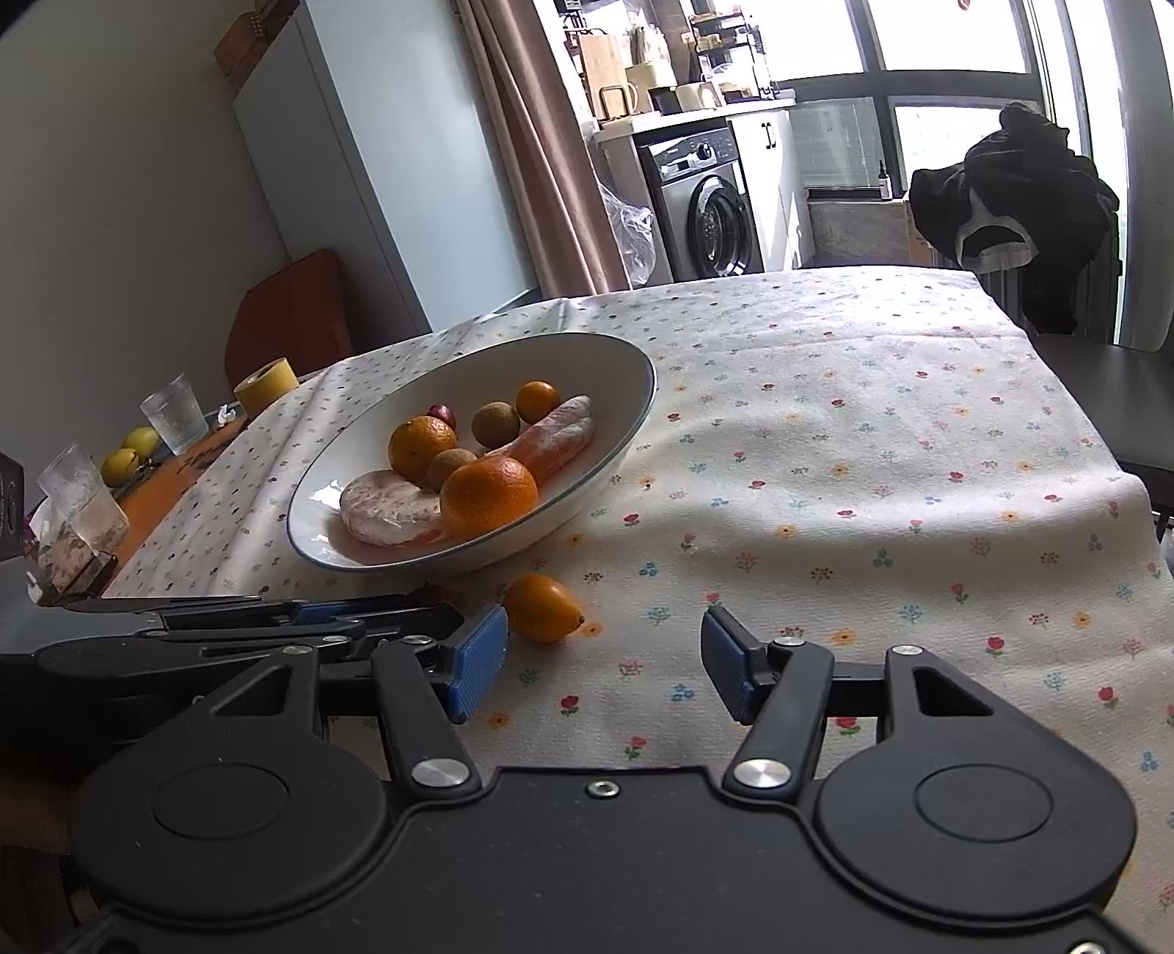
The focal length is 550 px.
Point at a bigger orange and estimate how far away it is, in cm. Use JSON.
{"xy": [486, 494], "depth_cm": 21.4}
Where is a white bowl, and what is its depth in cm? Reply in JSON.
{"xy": [605, 369], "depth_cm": 29.7}
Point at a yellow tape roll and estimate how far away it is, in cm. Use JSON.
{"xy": [275, 379], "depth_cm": 55.5}
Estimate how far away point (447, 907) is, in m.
0.04
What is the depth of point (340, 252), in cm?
105.2
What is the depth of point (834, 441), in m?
0.24
